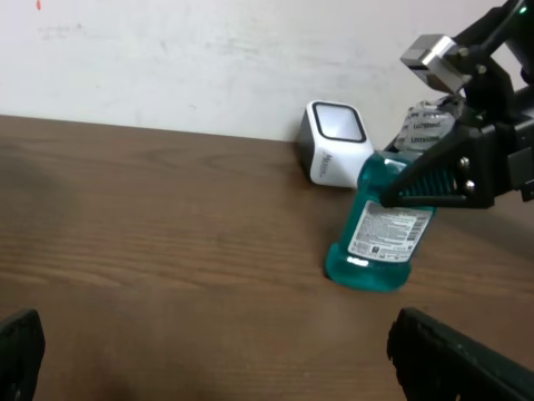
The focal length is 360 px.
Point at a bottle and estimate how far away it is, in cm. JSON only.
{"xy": [368, 265], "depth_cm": 33.7}
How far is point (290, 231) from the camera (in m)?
0.42
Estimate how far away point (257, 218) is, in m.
0.43
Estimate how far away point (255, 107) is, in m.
0.60
